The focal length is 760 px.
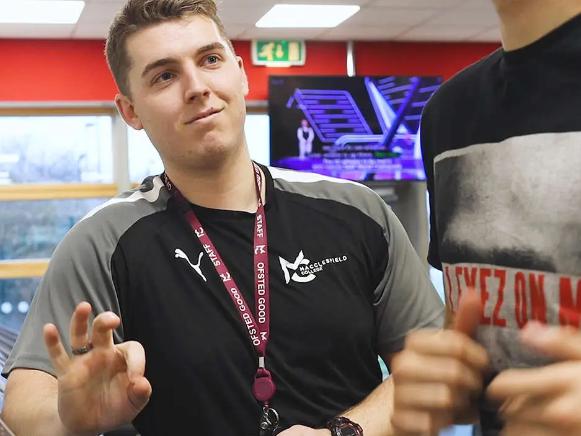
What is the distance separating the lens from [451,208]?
43.9 inches

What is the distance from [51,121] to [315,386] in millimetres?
5300

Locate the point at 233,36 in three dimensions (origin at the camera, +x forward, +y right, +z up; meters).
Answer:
(6.26, -0.47, 1.49)

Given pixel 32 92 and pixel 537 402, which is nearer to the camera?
pixel 537 402

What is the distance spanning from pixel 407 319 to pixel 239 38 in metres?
5.02

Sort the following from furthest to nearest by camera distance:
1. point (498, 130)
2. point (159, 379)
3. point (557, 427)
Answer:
1. point (159, 379)
2. point (498, 130)
3. point (557, 427)

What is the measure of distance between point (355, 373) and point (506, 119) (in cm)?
79

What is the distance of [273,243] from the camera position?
1698 millimetres

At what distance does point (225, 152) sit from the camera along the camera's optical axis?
168 centimetres

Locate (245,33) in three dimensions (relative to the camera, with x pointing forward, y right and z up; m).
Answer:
(6.18, -0.36, 1.49)

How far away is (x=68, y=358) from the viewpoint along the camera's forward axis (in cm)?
121

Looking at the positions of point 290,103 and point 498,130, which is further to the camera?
point 290,103

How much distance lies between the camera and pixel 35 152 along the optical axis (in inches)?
246

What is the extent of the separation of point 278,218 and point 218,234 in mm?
145

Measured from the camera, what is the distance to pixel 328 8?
18.4 ft

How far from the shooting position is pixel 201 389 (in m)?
1.53

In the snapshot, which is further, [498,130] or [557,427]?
[498,130]

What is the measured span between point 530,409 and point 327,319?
970 mm

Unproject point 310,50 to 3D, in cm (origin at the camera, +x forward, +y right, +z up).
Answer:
(660, 17, 144)

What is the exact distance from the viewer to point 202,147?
1.66 metres

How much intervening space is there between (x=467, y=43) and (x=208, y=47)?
18.5 feet

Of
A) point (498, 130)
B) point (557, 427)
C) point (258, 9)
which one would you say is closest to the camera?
point (557, 427)

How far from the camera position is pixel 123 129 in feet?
20.8
